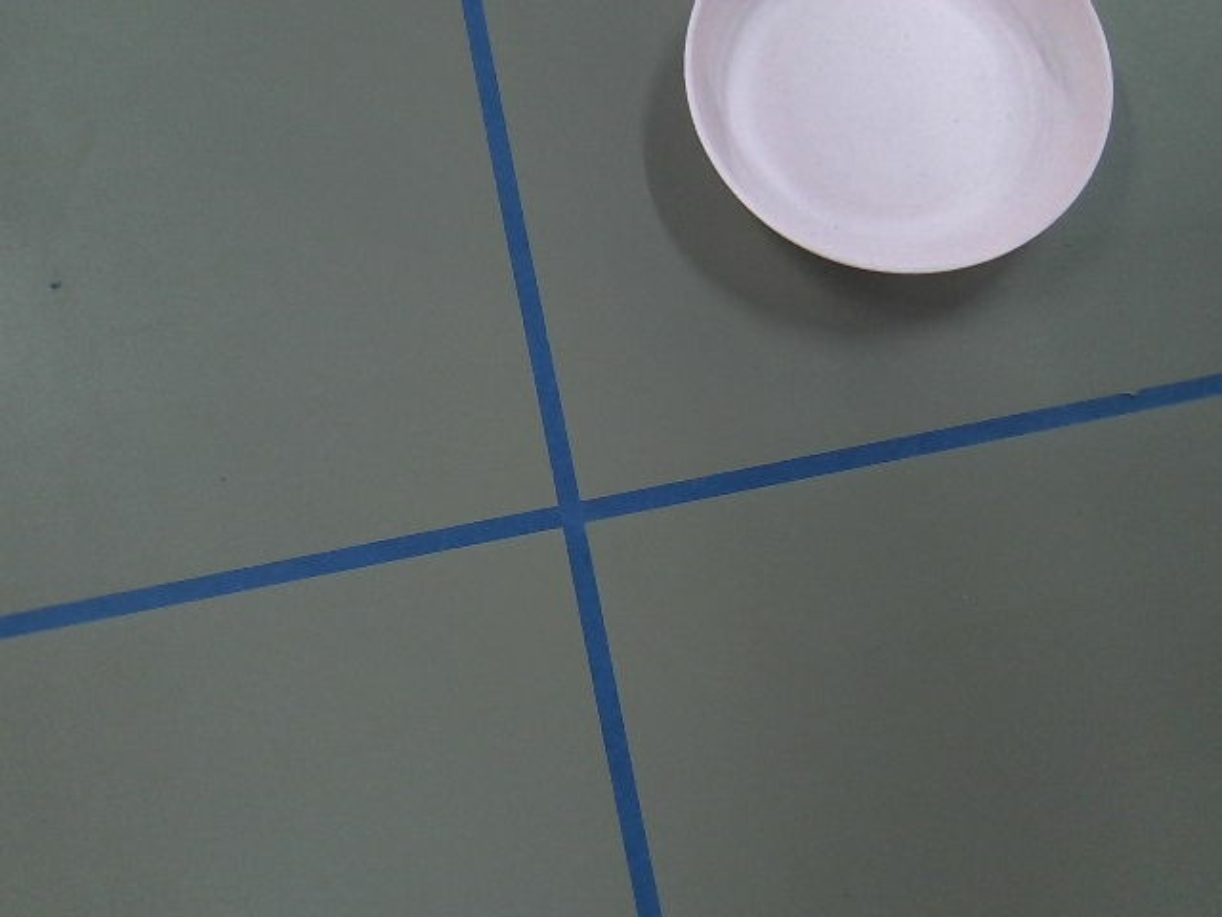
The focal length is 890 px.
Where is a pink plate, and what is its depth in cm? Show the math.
Pixel: (902, 134)
Opposite edges: (701, 136), (1106, 136)
Size in pixels = 1106 − 701 = 405 px
Real size ≈ 18.7 cm
Distance = focal length × real size / size in pixels = 890 × 18.7 / 405 = 41.1 cm
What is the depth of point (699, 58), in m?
0.412
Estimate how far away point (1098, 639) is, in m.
0.401
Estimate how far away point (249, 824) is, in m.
0.384
